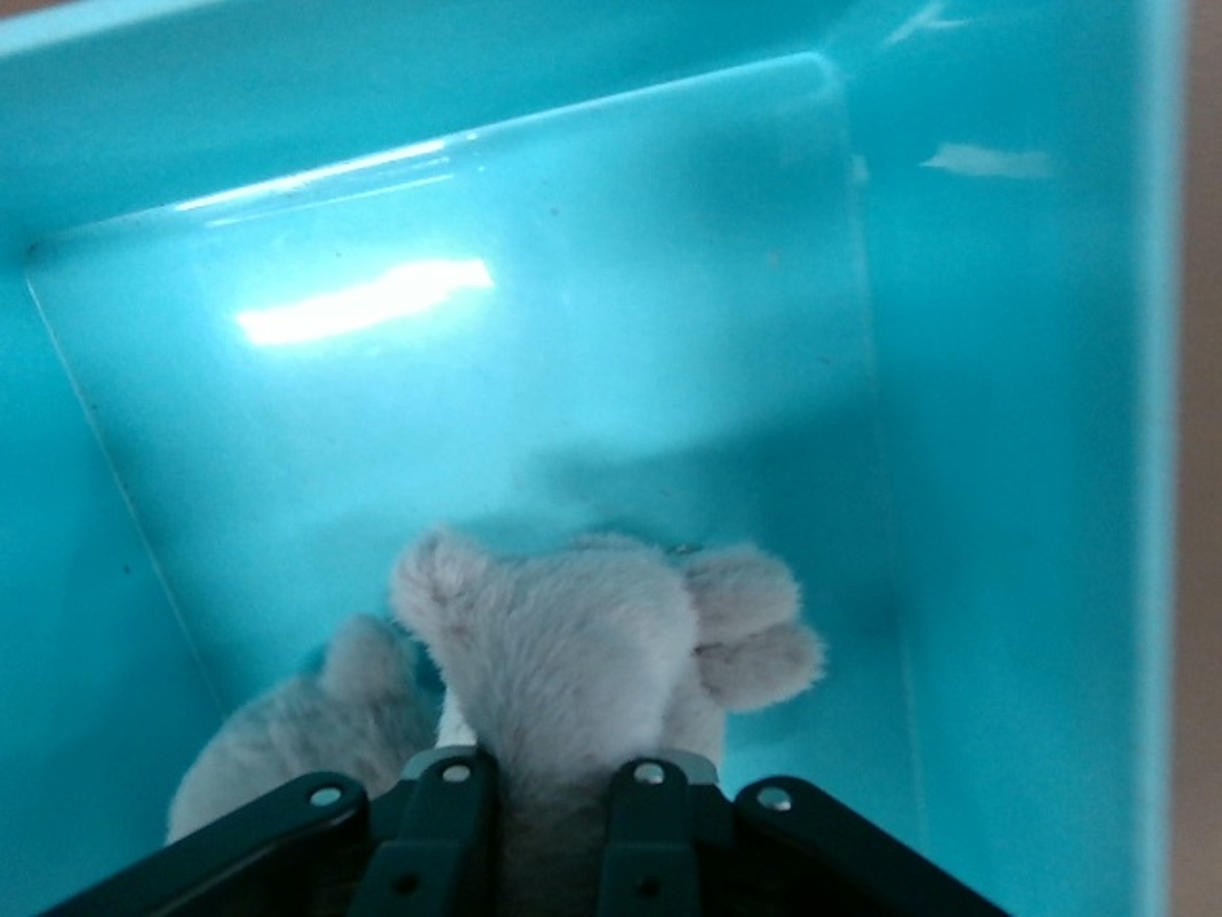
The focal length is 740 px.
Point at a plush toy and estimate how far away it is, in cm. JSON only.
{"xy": [600, 654], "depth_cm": 12.8}
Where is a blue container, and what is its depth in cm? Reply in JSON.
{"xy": [804, 277], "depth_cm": 19.7}
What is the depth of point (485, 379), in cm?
20.4
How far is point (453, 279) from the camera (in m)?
0.196
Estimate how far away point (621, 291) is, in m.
0.197
